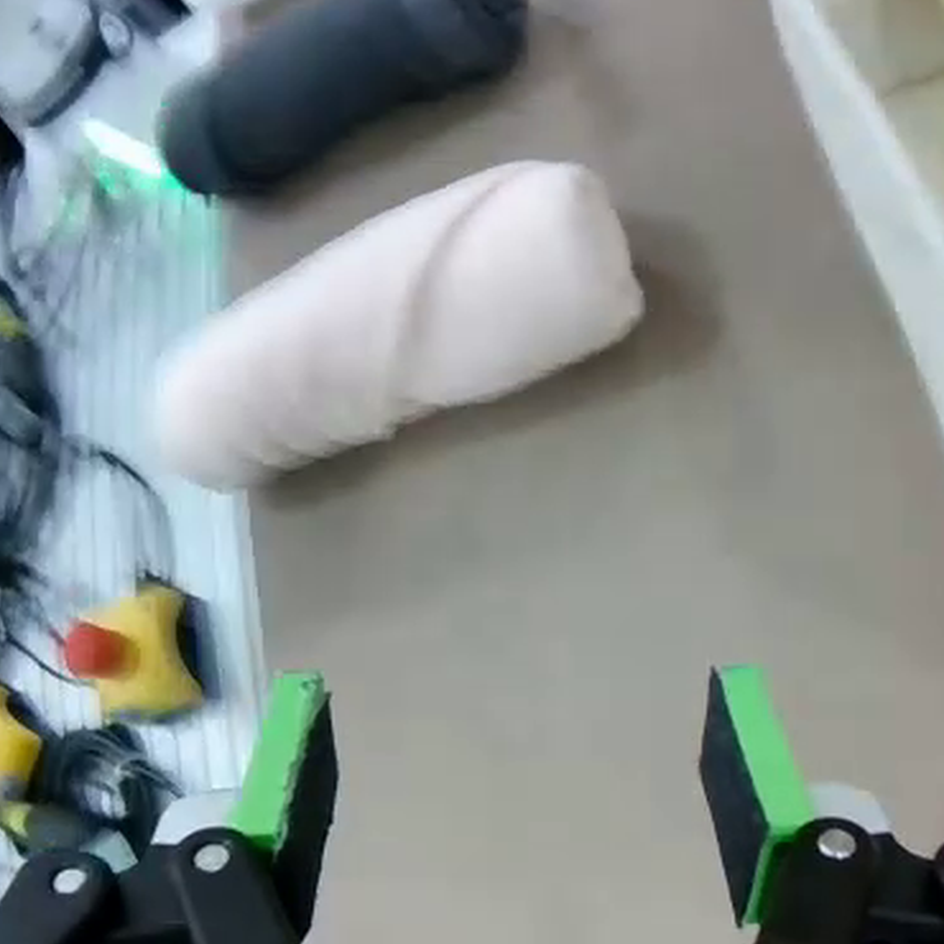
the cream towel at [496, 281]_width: 7.8 centimetres
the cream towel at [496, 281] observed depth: 32.1 centimetres
